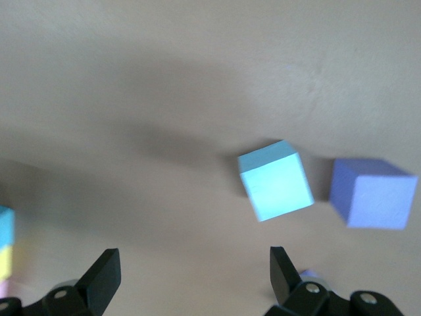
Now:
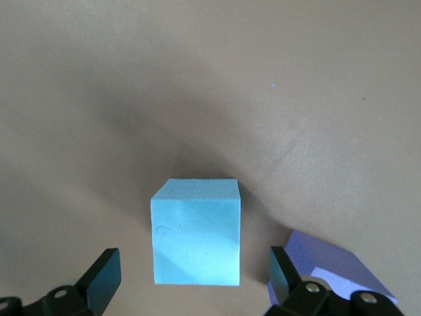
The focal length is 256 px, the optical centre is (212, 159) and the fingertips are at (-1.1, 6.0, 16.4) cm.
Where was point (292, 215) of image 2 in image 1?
[331, 149]
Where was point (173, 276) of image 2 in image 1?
[271, 213]
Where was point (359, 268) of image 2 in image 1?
[389, 167]
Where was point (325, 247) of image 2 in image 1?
[360, 162]
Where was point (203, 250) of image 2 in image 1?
[283, 192]
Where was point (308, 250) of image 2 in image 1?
[349, 169]
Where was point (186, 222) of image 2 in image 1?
[268, 178]
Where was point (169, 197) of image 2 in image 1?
[251, 168]
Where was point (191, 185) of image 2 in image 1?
[258, 155]
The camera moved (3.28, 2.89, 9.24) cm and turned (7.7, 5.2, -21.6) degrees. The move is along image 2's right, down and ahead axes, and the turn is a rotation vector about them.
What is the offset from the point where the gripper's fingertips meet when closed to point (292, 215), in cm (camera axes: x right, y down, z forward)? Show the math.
Same point in image 1: (331, 149)
Lens distortion: small
Corrected for the turn = (331, 149) rotated by (-7.7, -5.2, 21.6) degrees = (295, 222)
Disparity in y = 222 - 215 = 7 px, too small to triangulate
Depth by eye: about 22.1 cm
Right of the camera = (x - centre x) * depth / focal length = (292 - 212) * 22.1 / 256 = 6.9 cm
Down from the camera = (y - centre y) * depth / focal length = (215 - 159) * 22.1 / 256 = 4.8 cm
From the fingertips = (right, down, depth) - fingertips = (6.9, 4.8, 22.1) - (-1.1, 6.0, 16.4) = (8.0, -1.2, 5.7) cm
Is that point where the fingertips would close? no
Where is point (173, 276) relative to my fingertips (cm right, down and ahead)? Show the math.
Same point in image 1: (271, 213)
Lens distortion: small
Corrected for the turn = (271, 213) rotated by (-7.7, -5.2, 21.6) degrees = (218, 263)
Disparity in x = 218 - 173 = 45 px
Pixels from centre = 218 - 212 = 6 px
Depth = (focal length * move right - pixels from centre * move ahead) / disparity = (256 * 3.28 - 6 * 9.24) / 45 = (839.68 - 55.44) / 45 = 784.24 / 45 = 17.4 cm
Right of the camera = (x - centre x) * depth / focal length = (173 - 212) * 17.4 / 256 = -2.7 cm
Down from the camera = (y - centre y) * depth / focal length = (276 - 159) * 17.4 / 256 = 8.0 cm
From the fingertips = (right, down, depth) - fingertips = (-2.7, 8.0, 17.4) - (-1.1, 6.0, 16.4) = (-1.6, 2.0, 1.0) cm
Is that point where the fingertips would close? no
